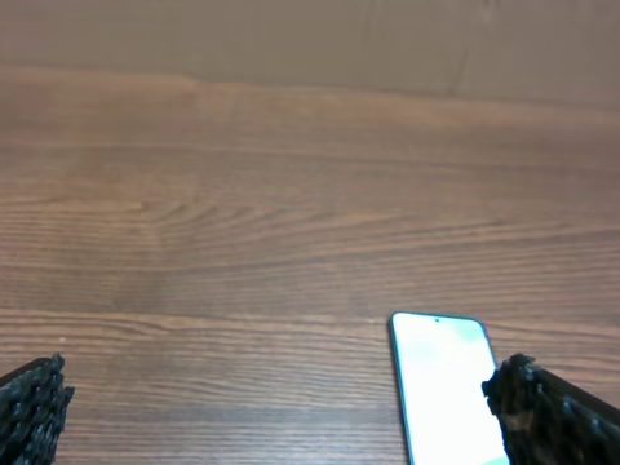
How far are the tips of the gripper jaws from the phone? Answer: 26.4 cm
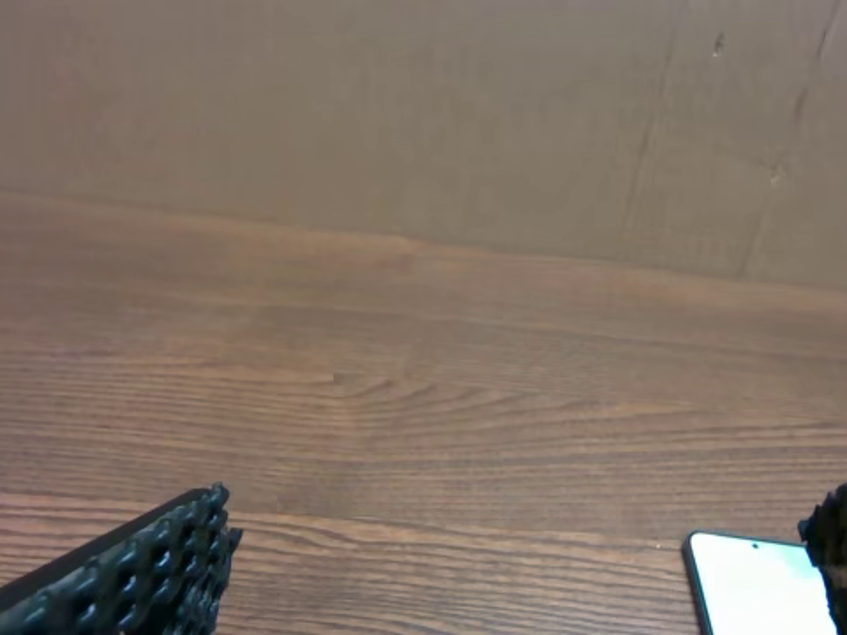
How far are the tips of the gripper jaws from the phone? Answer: 25.6 cm
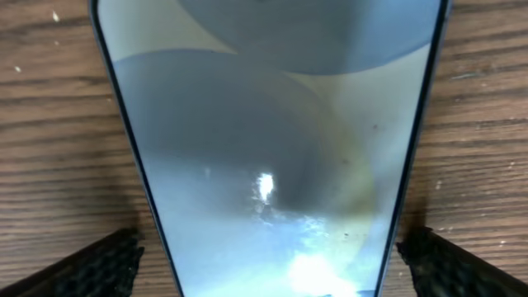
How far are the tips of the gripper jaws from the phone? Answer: 5.6 cm
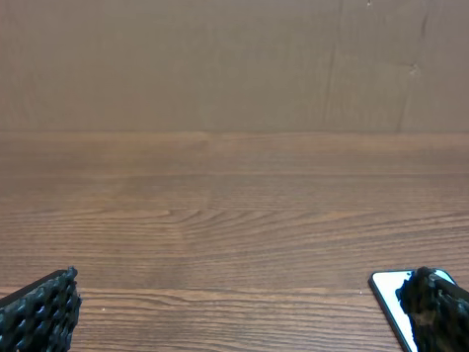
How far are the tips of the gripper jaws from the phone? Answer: 26.0 cm
